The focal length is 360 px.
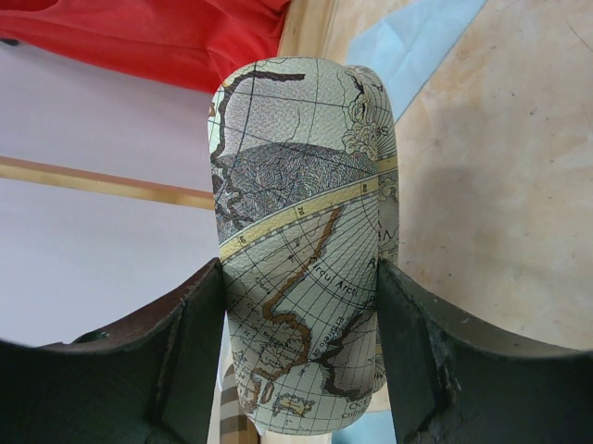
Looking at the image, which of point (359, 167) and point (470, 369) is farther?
point (359, 167)

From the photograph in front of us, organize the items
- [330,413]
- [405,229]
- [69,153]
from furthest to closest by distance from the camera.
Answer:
1. [69,153]
2. [405,229]
3. [330,413]

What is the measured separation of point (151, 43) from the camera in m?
0.500

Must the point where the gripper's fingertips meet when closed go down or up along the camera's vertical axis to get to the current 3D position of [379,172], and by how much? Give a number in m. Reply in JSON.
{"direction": "up", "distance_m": 0.037}

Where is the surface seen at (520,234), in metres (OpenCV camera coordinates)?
(0.100, 0.005, 0.164)

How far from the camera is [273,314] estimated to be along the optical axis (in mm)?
132

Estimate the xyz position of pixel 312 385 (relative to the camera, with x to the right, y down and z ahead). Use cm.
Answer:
(0.4, 6.4, 14.1)

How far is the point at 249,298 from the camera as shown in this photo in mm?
132

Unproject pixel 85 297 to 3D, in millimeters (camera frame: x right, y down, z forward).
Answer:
(-364, 126, 606)

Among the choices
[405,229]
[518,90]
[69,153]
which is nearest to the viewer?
[518,90]

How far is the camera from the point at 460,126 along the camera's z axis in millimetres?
207

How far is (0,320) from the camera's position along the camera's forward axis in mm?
565

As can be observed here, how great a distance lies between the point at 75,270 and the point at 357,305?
0.610 m

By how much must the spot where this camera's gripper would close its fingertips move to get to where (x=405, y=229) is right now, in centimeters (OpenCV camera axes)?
(6.8, -1.4, 9.0)

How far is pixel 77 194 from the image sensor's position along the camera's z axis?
22.93 inches

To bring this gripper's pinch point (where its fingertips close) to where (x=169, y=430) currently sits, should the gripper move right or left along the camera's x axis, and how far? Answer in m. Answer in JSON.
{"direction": "left", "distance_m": 0.032}

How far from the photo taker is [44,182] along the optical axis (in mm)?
440

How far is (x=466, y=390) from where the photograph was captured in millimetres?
65

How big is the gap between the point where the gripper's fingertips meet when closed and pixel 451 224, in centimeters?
10.1

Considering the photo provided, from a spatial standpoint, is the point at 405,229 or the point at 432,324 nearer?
the point at 432,324

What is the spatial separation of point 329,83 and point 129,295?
0.623 meters

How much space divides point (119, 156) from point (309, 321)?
0.574m

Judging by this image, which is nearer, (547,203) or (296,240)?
(296,240)

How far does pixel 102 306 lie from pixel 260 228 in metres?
0.609

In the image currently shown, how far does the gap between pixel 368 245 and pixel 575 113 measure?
10.8 cm

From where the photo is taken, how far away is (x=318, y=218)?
123 mm

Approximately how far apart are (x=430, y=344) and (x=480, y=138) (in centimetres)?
14.8
